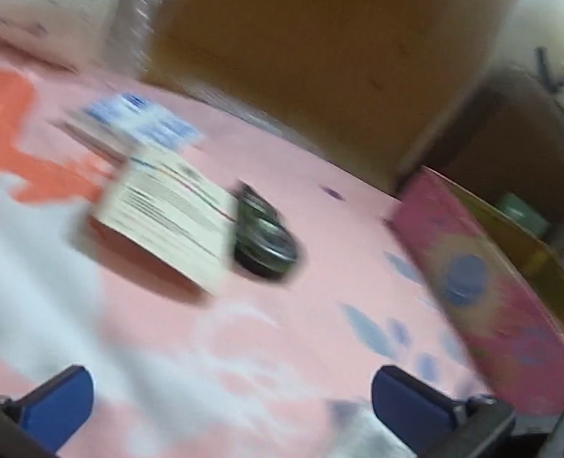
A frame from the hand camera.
(1) what is distance of the point at (x=25, y=75) to the camera
I need it in cm.
Solution: about 29.7cm
(2) what is distance of the point at (x=184, y=182) to the camera
I need it in cm.
Solution: about 26.5cm
(3) what is distance of the point at (x=165, y=288) to the camera
I need it in cm.
Solution: about 20.6cm
(4) what is distance of the point at (x=402, y=115) to the camera
I need it in cm.
Solution: about 55.4cm
(5) what is distance of the point at (x=379, y=444) to the camera
I need it in cm.
Solution: about 18.9cm
(6) what is distance of the point at (x=76, y=226) to the camera
I need it in cm.
Solution: about 20.4cm
(7) What's the camera depth reading for the point at (x=210, y=392), in cm?
Solution: about 17.3cm
